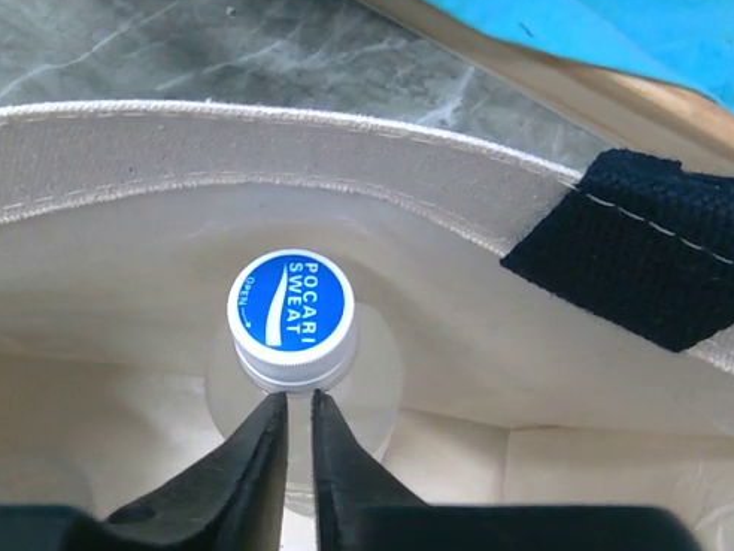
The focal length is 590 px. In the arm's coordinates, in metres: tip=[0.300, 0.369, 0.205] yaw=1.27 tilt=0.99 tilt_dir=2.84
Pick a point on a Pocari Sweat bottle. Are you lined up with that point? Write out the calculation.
Pocari Sweat bottle: at (296, 335)
Where the gripper would land if lowered vertically: (298, 408)
Offset right in the image ≈ 0.000 m
Offset up in the image ≈ 0.017 m
Image right, in the arm's axes = (cos(yaw), sin(yaw)) = (cos(1.27), sin(1.27)) = (0.296, 0.955)
Image up, in the arm's axes = (-sin(yaw), cos(yaw)) = (-0.955, 0.296)
Move = offset right × image right + offset up × image up = 0.000 × (0.296, 0.955) + 0.017 × (-0.955, 0.296) = (-0.016, 0.005) m
New position = tip + move = (0.300, 0.369) + (-0.016, 0.005) = (0.284, 0.374) m
Length of the move = √((-0.016)² + 0.005²) = 0.017 m
Lined up (within 0.02 m)? 0.017 < 0.02, so yes
